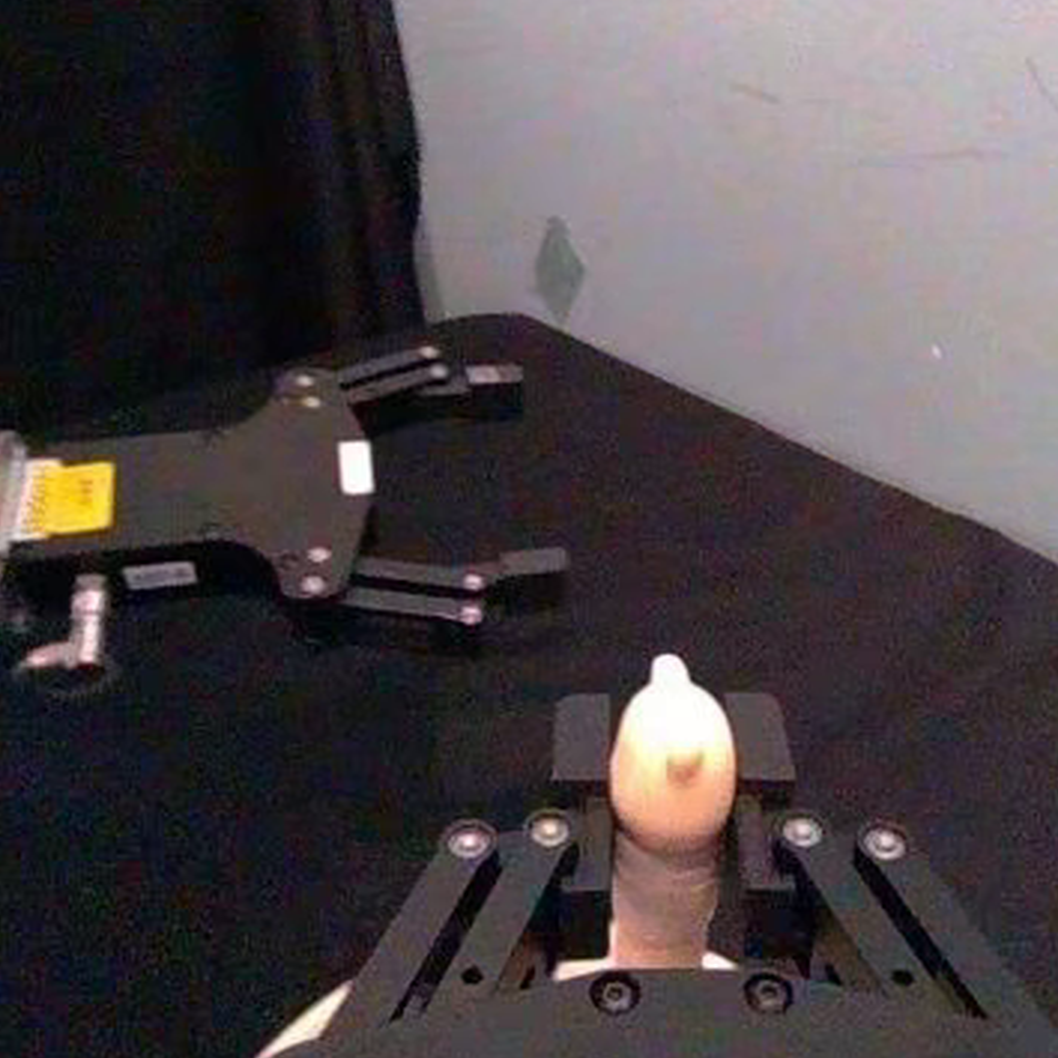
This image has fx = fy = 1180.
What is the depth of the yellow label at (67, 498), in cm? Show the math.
Actual size ~ 2.1 cm
Edges: (32, 502), (112, 495)
Size in the image = sqrt((112 - 32)**2 + (502 - 495)**2) = 80 px
Distance = focal length * actual size / size in the image = 1180 * 2.1 / 80 = 31.0 cm
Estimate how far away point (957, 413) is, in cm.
53.3
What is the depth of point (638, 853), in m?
0.145
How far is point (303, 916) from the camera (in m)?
0.367
